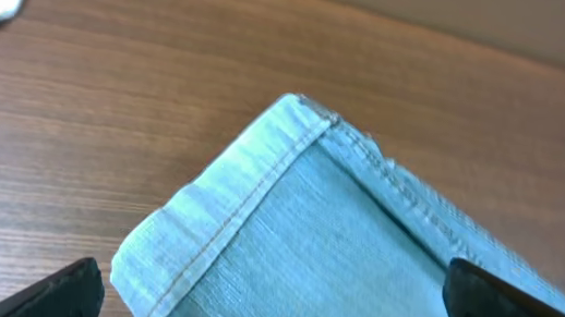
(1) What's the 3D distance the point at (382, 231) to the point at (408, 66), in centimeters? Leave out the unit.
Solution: 15.9
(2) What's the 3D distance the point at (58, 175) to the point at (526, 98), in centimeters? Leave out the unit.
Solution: 39.4
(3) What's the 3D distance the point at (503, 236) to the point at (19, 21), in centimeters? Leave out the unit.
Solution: 37.5
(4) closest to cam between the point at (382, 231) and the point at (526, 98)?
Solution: point at (382, 231)
